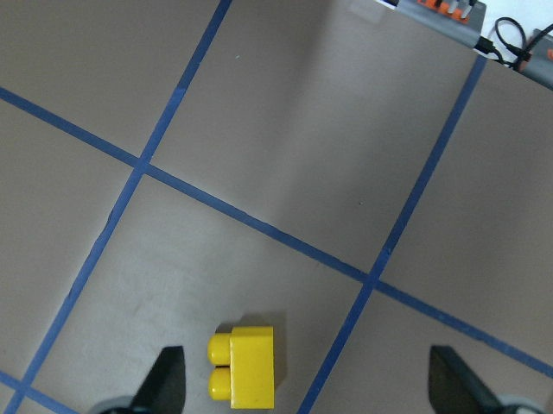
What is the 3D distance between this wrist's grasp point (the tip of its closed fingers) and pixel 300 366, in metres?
0.23

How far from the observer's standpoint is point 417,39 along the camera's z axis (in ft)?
1.24

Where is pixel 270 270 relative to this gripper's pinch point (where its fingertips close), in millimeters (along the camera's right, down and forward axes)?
(-20, 0, 212)

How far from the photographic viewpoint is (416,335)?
37.2 centimetres

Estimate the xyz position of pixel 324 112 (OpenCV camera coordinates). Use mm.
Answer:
(43, -90, 375)

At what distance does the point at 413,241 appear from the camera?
0.37m

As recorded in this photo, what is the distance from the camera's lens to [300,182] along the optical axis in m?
0.37

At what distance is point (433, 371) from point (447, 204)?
0.858 ft

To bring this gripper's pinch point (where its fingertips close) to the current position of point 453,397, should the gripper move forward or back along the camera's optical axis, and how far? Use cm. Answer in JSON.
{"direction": "back", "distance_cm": 3.6}

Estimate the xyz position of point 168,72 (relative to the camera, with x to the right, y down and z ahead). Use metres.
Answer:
(-0.103, -0.127, 0.374)

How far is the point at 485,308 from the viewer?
0.37m

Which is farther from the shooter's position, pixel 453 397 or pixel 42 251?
pixel 42 251

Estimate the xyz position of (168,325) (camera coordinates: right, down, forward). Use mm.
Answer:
(-102, 108, 370)

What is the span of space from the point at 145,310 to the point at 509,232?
346 mm

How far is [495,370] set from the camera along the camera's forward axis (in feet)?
1.22

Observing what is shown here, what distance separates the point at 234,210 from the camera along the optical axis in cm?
37.3

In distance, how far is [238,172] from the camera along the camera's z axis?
373 mm

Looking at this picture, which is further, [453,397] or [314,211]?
[314,211]

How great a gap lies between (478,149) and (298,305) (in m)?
0.22

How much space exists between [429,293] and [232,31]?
12.07 inches

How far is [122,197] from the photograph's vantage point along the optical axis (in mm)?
372

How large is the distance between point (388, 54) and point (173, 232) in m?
0.26

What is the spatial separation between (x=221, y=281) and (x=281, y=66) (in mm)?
208

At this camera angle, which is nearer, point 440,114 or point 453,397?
point 453,397

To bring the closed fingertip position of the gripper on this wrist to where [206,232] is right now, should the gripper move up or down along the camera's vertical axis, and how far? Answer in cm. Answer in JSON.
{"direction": "up", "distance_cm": 3.5}
